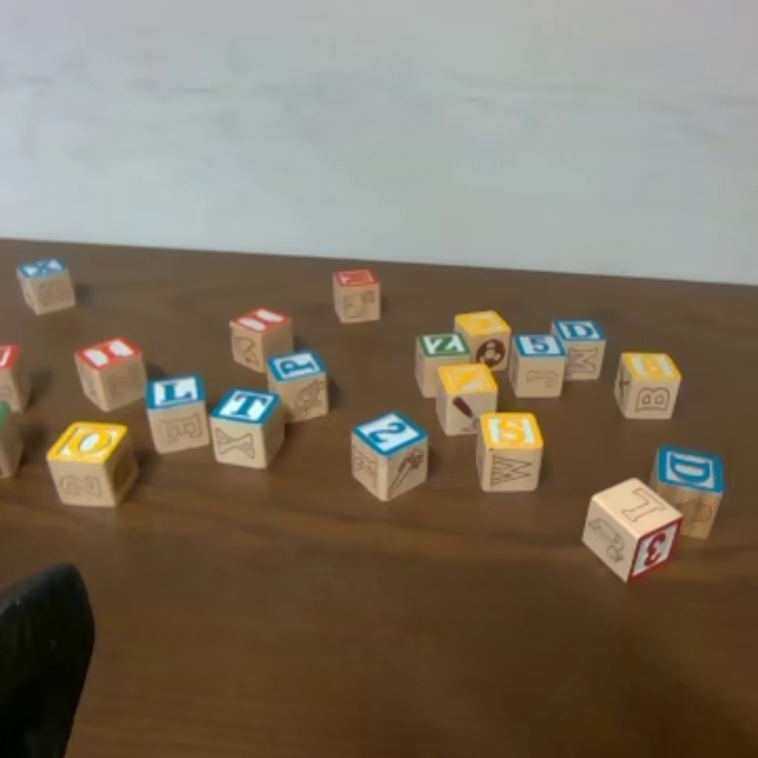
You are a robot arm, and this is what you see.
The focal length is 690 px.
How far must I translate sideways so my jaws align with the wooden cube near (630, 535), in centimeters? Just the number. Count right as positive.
8.7

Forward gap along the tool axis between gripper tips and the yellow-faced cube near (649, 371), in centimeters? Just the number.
30.1

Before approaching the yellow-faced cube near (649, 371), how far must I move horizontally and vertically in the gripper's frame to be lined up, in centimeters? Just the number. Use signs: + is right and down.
(12.9, 9.6)

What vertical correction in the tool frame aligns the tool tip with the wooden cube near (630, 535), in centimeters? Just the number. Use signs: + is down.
11.7

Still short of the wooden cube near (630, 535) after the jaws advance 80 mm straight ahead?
Yep.

